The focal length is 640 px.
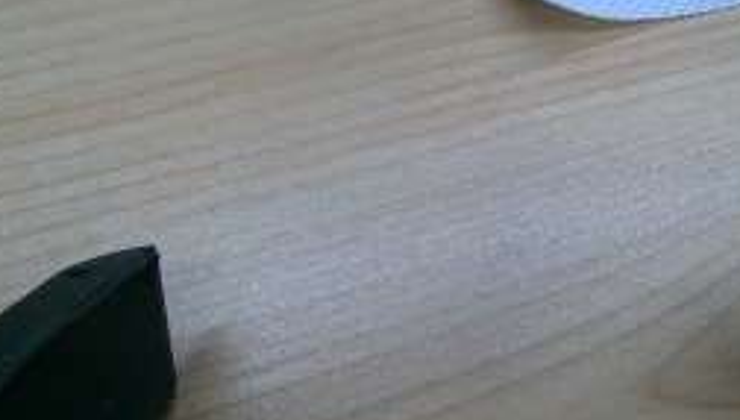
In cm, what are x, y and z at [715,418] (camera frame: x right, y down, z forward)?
(5.2, 3.1, 9.1)

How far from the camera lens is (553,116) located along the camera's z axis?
0.118 meters

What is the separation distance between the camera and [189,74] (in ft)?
0.420

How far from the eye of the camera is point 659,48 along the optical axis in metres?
0.124

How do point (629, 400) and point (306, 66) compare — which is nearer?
point (629, 400)

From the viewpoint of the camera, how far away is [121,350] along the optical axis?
77 millimetres

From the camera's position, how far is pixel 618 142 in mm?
115

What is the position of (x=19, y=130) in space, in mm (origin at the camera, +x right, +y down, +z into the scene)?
(-65, -15, 124)

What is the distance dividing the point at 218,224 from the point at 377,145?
31mm

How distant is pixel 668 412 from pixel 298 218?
67 mm

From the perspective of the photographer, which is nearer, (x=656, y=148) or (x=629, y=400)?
(x=629, y=400)

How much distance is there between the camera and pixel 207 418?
0.317ft

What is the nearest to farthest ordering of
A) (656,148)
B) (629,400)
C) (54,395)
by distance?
(54,395) → (629,400) → (656,148)

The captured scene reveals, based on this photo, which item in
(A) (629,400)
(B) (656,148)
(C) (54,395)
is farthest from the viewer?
(B) (656,148)

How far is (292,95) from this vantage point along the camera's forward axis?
0.124 meters

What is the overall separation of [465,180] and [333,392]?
0.043 meters

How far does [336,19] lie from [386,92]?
0.071 ft

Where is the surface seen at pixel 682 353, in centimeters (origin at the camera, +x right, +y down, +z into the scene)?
(4.9, 2.3, 9.6)

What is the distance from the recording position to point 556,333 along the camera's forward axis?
0.099 metres

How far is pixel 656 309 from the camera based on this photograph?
99mm

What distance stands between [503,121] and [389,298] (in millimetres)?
40
